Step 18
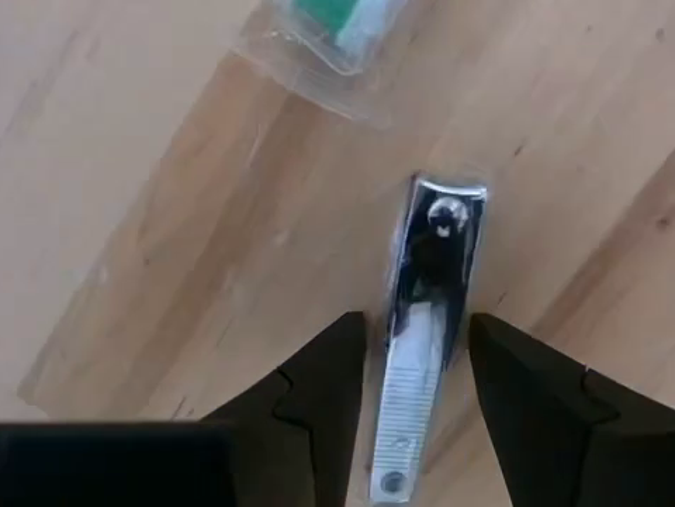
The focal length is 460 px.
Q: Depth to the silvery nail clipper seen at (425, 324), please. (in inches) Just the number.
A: 3.9
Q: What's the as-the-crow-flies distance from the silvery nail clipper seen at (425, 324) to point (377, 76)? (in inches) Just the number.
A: 2.1
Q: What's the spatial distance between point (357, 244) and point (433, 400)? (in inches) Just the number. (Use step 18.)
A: 1.6
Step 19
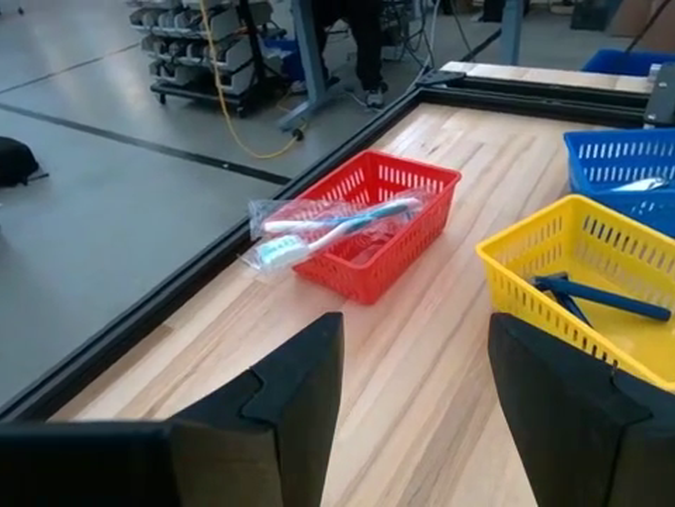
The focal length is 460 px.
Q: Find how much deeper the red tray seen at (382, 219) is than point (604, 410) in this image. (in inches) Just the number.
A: 13.0
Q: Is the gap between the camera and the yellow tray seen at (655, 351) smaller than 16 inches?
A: Yes
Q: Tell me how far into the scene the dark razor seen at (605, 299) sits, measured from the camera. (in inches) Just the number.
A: 12.2
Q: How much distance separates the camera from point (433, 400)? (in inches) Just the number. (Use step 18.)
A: 4.1
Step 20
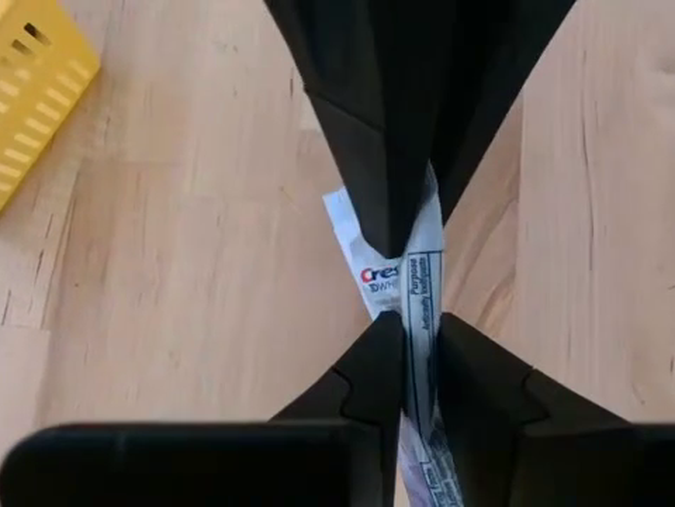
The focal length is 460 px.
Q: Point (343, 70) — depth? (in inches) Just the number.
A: 2.8
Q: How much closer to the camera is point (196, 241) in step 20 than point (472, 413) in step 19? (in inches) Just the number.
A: 3.6
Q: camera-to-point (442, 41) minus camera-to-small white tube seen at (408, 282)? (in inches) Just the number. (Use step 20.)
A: -1.1
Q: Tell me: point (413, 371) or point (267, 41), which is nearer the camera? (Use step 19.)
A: point (413, 371)
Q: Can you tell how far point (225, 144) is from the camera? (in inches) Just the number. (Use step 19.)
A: 106.6
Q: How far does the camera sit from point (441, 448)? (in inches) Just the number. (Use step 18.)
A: 4.3
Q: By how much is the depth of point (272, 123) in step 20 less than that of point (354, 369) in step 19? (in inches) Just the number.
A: 5.2
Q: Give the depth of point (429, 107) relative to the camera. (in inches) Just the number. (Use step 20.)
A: 2.9
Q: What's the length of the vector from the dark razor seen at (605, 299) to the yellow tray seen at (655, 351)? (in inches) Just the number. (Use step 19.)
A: 1.8
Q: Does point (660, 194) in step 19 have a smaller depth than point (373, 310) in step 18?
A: No
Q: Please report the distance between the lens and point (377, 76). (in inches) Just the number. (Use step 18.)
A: 3.6
